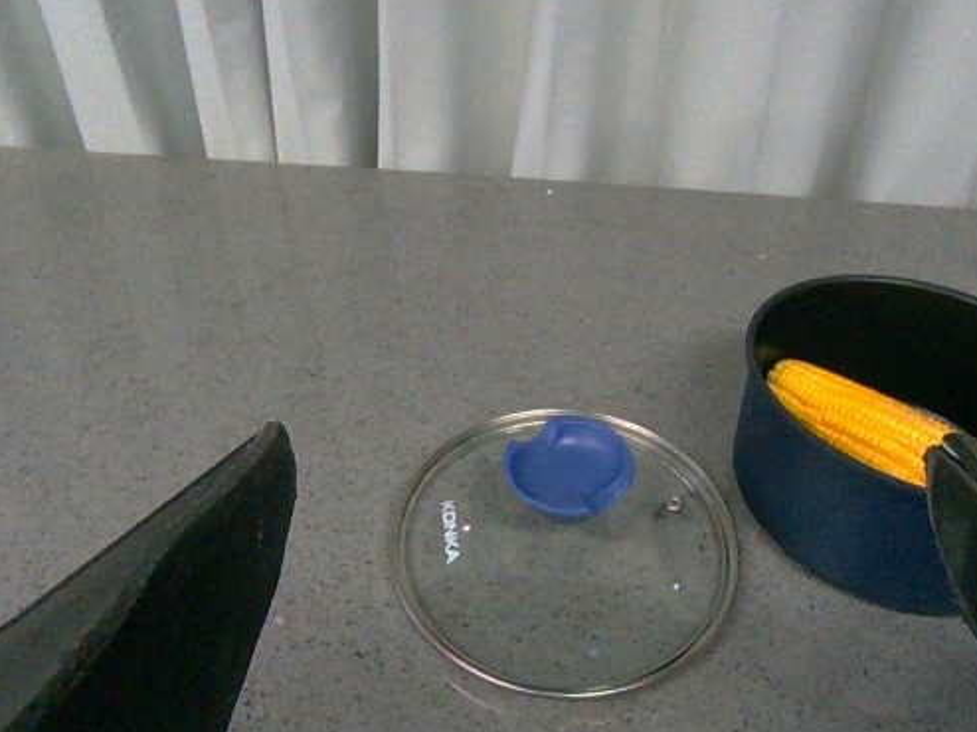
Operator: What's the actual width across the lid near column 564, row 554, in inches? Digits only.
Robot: 6.5
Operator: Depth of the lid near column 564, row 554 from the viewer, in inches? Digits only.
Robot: 15.0
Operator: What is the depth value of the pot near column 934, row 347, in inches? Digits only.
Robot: 17.6
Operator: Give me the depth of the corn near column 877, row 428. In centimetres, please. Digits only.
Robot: 36.7
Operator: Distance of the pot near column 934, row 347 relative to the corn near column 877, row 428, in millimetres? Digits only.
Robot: 109
